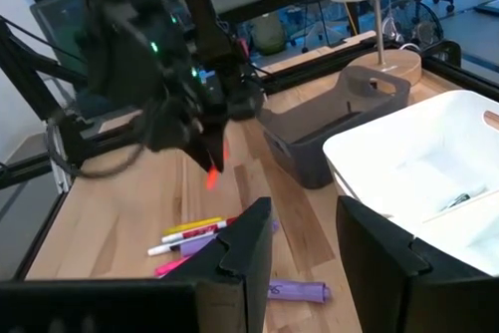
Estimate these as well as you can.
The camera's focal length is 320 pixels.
Input: what's the side-to-side gap from the fingers to the red marker at (172,238)
Give it in cm. Use a full sentence.
Output: Measured sideways from the fingers, the position of the red marker at (172,238) is 14.6 centimetres left.
Input: How far should the hand move laterally to line up with the purple marker at (285,289)? Give it in cm. Use a full sentence.
Output: To line the gripper up with the purple marker at (285,289), it needs to move 0.3 centimetres left.
Input: How far in front of the end effector tip, along its axis, is the red marker at (172,238)? Give it in cm. Use a full sentence.
Output: The approach-axis offset between the TCP and the red marker at (172,238) is 25.5 centimetres.
